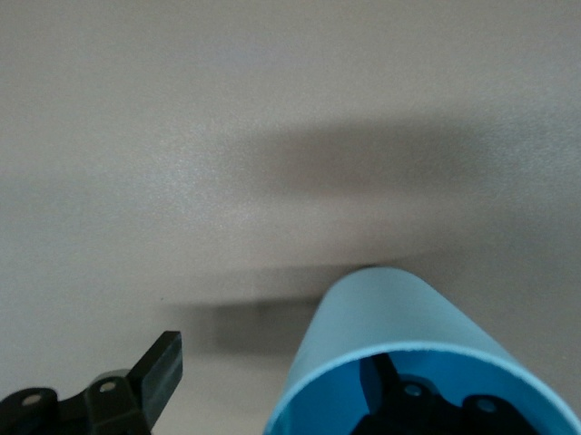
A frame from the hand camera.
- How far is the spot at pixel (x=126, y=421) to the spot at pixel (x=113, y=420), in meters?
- roughly 0.003 meters
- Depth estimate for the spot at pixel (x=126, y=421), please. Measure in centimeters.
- roughly 8.6 centimeters
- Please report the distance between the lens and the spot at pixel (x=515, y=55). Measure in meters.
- roughly 0.140 meters
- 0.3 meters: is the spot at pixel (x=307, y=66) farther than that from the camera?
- no
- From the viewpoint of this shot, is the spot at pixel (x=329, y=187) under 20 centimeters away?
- yes
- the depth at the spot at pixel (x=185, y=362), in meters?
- roughly 0.173 meters
